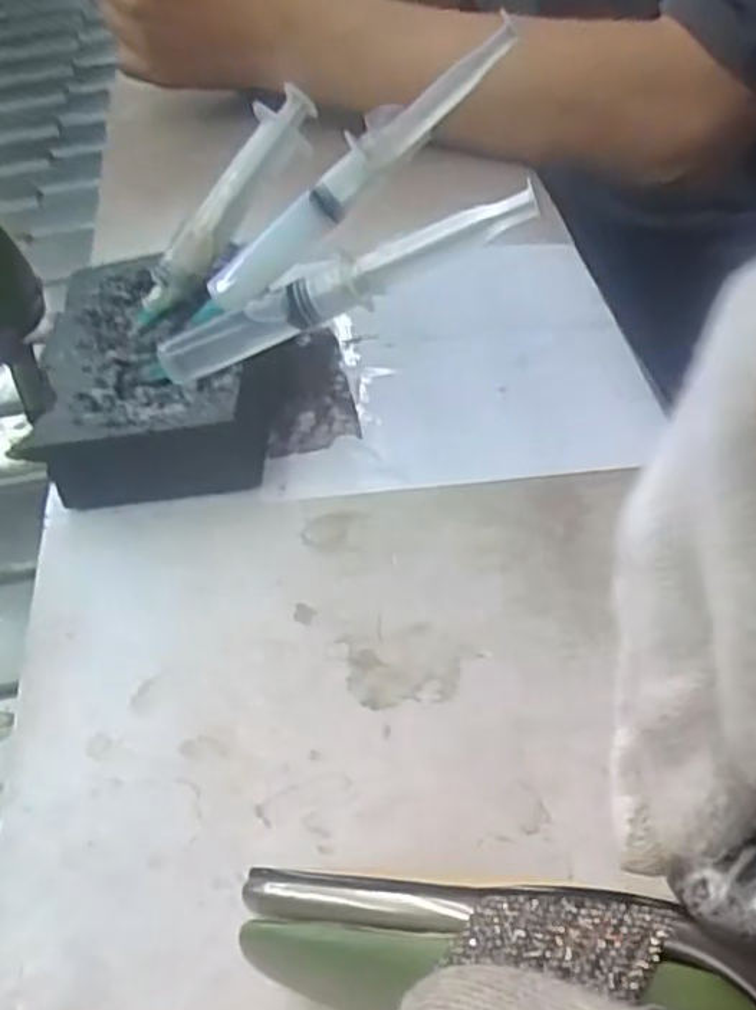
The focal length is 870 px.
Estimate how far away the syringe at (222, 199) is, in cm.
35.5
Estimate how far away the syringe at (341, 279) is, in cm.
31.4
